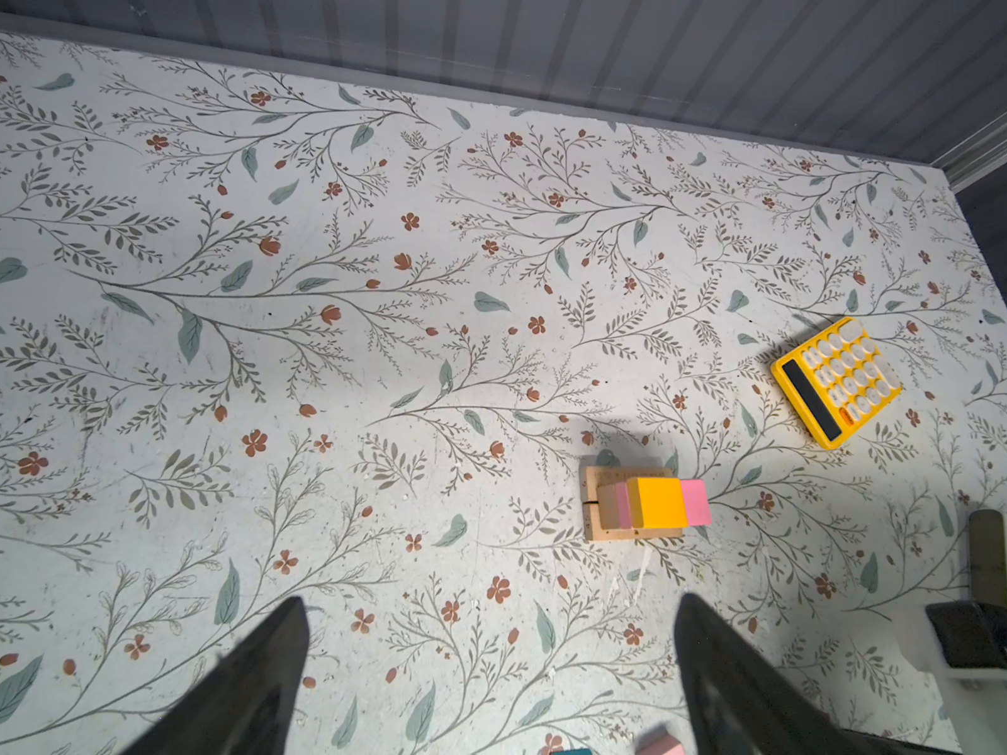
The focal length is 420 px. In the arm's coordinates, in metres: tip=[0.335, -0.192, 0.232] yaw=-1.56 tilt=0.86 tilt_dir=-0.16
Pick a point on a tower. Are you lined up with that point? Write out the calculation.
Tower: pixel (639, 507)
Where the gripper would land if it went straight down: (425, 578)
Gap right in the image ≈ 0.127 m
Gap up in the image ≈ 0.039 m
Image right, in the arm's axes = (cos(yaw), sin(yaw)) = (cos(-1.56), sin(-1.56)) = (0.011, -1.000)
Image up, in the arm's axes = (-sin(yaw), cos(yaw)) = (1.000, 0.011)
Move = gap right × image right + gap up × image up = 0.127 × (0.011, -1.000) + 0.039 × (1.000, 0.011) = (0.040, -0.127) m
Goal = tip + move = (0.335, -0.192) + (0.040, -0.127) = (0.375, -0.319) m
Length of the move = √(0.040² + (-0.127)²) = 0.133 m
Lined up (within 0.02 m)? 0.133 ≥ 0.02, so no
